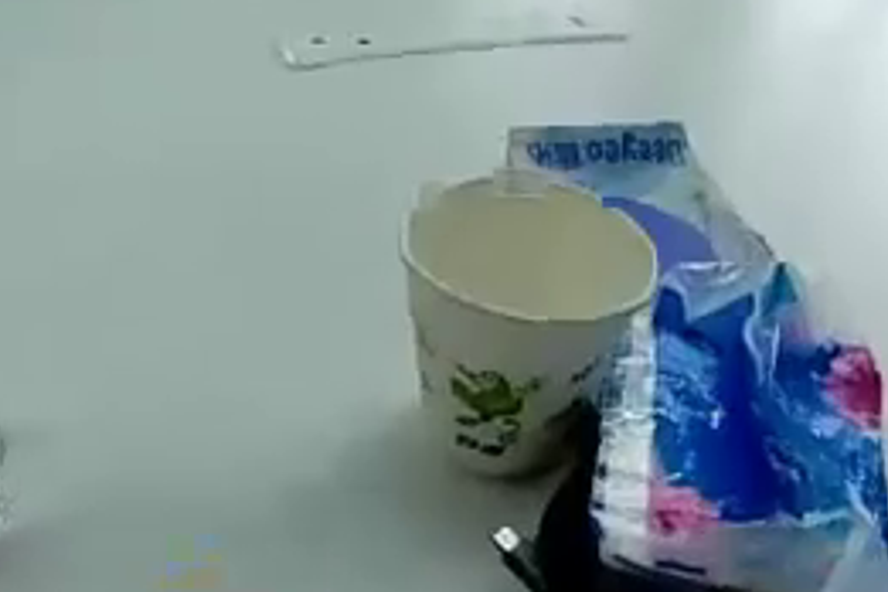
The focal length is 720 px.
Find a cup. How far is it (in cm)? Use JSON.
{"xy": [529, 273], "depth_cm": 22.6}
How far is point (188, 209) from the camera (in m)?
0.321
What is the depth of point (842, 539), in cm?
16.3
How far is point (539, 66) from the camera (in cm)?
49.4
